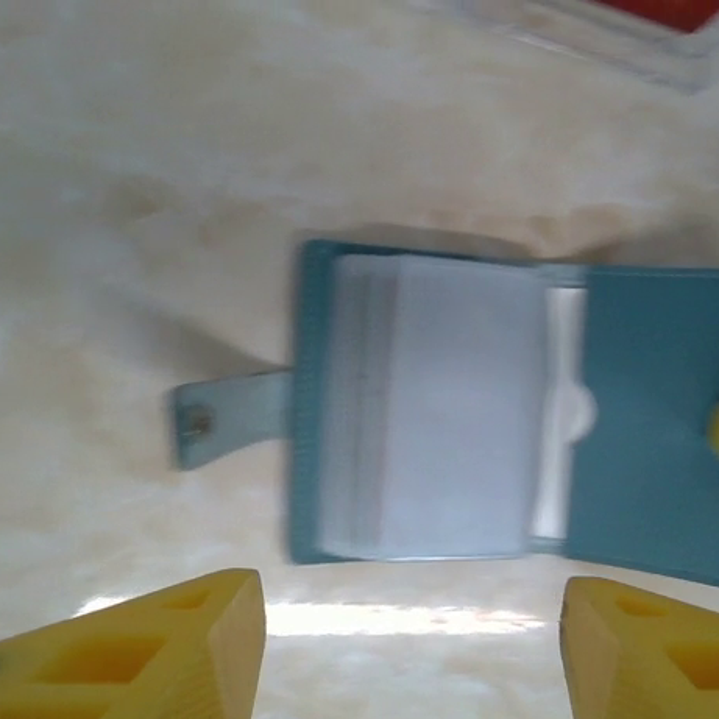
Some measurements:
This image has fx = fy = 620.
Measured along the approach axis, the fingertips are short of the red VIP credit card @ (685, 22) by 18 cm.
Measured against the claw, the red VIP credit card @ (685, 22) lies right.
